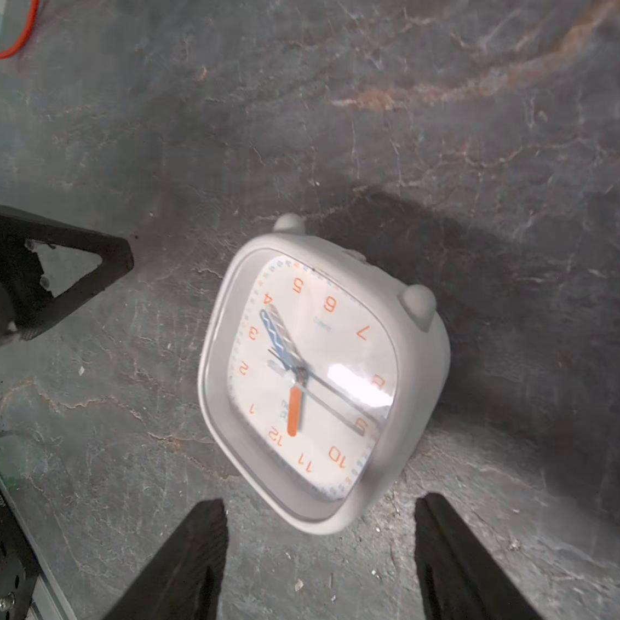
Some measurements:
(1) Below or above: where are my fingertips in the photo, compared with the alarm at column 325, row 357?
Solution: below
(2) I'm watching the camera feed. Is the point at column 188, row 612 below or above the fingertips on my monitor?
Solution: below
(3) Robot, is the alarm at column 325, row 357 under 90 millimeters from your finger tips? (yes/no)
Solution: yes
